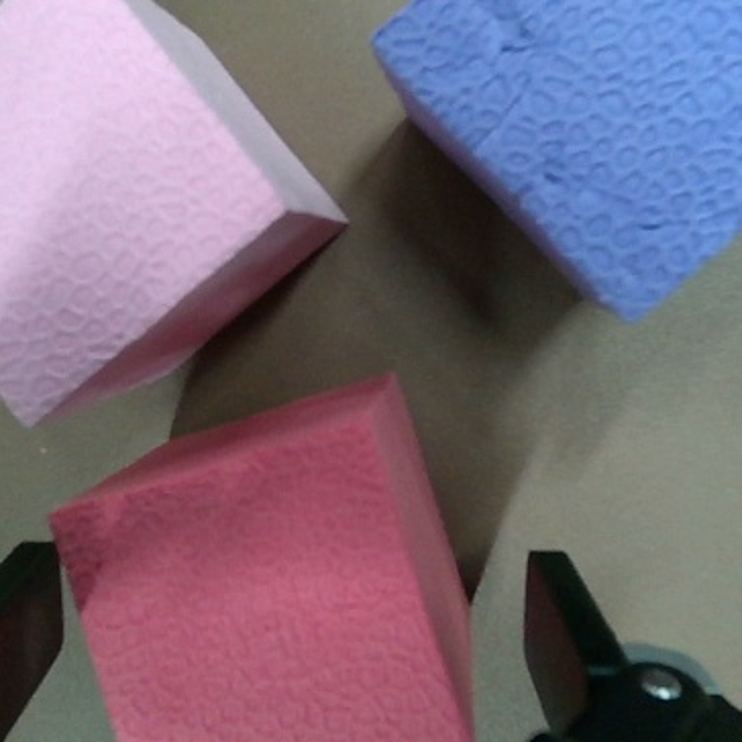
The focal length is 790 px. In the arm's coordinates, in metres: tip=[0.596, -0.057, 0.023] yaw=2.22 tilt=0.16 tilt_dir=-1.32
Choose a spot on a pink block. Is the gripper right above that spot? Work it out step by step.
Pink block: pixel (263, 577)
Where the gripper would land: (295, 590)
Gap right in the picture ~ 0.002 m
Gap up in the picture ~ 0.016 m
Picture right, in the arm's axes = (cos(yaw), sin(yaw)) = (cos(2.22), sin(2.22)) = (-0.605, 0.797)
Picture up, in the arm's axes = (-sin(yaw), cos(yaw)) = (-0.797, -0.605)
Move = gap right * picture right + gap up * picture up = 0.002 * (-0.605, 0.797) + 0.016 * (-0.797, -0.605) = (-0.014, -0.008) m
New position = tip + move = (0.596, -0.057) + (-0.014, -0.008) = (0.582, -0.065) m
Length of the move = sqrt((-0.014)**2 + (-0.008)**2) = 0.016 m
Lined up (within 0.02 m)? 0.016 < 0.02, so yes
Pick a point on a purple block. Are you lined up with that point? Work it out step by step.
Purple block: pixel (657, 37)
Where the gripper would land: (295, 590)
Gap right in the picture ~ 0.066 m
Gap up in the picture ~ 0.100 m
Picture right, in the arm's axes = (cos(yaw), sin(yaw)) = (cos(2.22), sin(2.22)) = (-0.605, 0.797)
Picture up, in the arm's axes = (-sin(yaw), cos(yaw)) = (-0.797, -0.605)
Move = gap right * picture right + gap up * picture up = 0.066 * (-0.605, 0.797) + 0.100 * (-0.797, -0.605) = (-0.120, -0.008) m
New position = tip + move = (0.596, -0.057) + (-0.120, -0.008) = (0.476, -0.065) m
Length of the move = sqrt((-0.120)**2 + (-0.008)**2) = 0.120 m
Lined up (within 0.02 m)? 0.120 >= 0.02, so no
